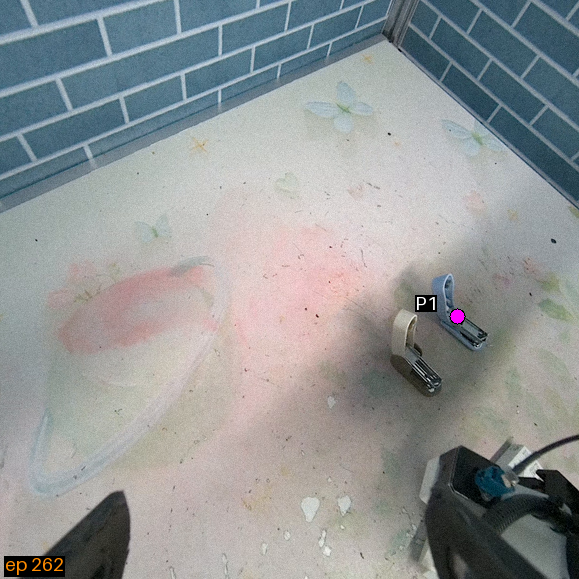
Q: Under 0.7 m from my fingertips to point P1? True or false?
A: true
